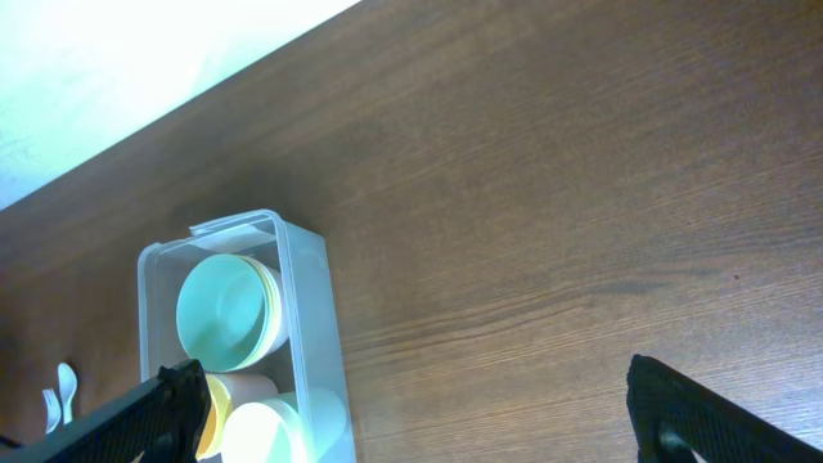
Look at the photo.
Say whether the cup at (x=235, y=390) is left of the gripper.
yes
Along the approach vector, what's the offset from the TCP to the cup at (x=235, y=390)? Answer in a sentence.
Only counting the approach direction, the cup at (x=235, y=390) is forward of the fingertip plane by 22.1 cm.
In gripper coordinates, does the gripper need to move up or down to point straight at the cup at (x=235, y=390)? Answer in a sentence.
To aim directly at the cup at (x=235, y=390), the end effector must shift, in its own frame, down.
